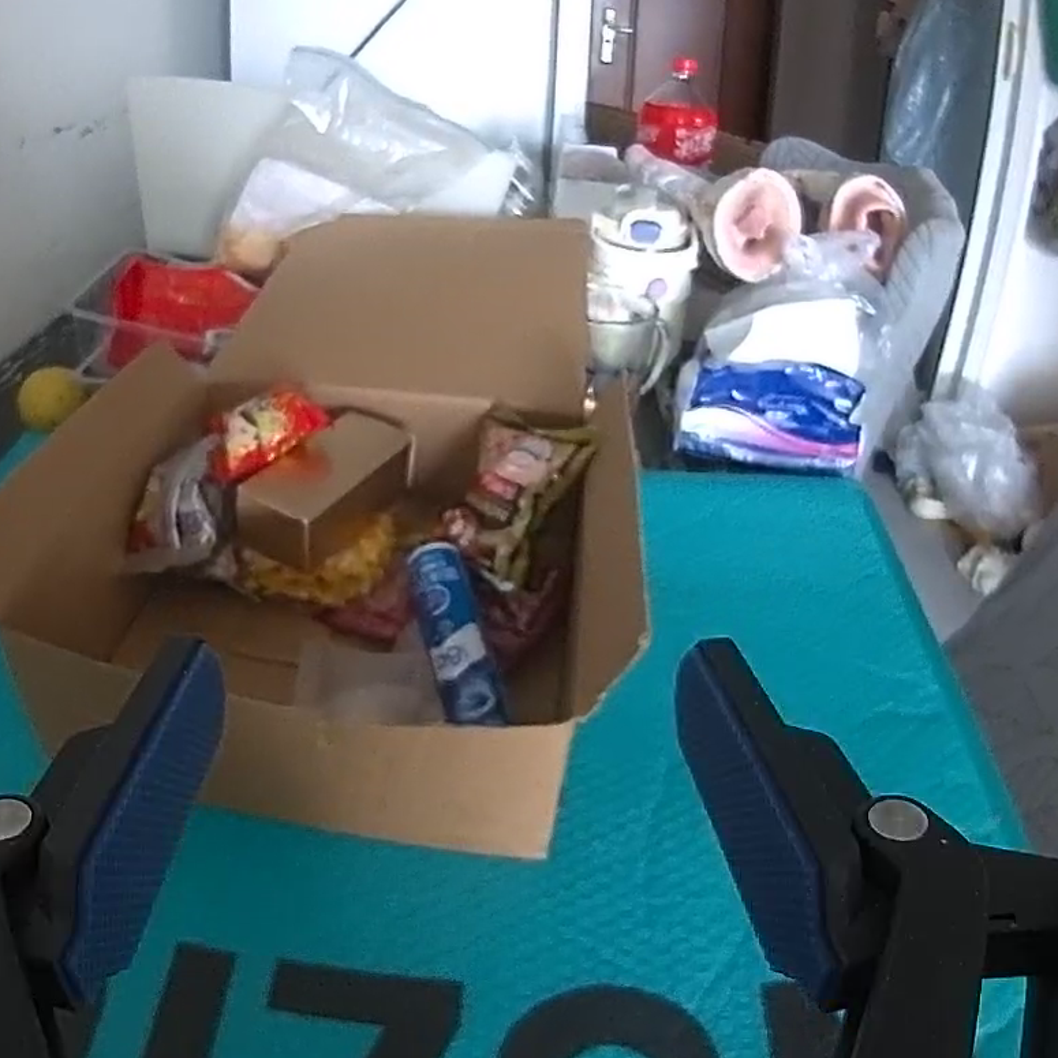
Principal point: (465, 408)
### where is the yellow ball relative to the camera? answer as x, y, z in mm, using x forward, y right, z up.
[587, -298, 23]

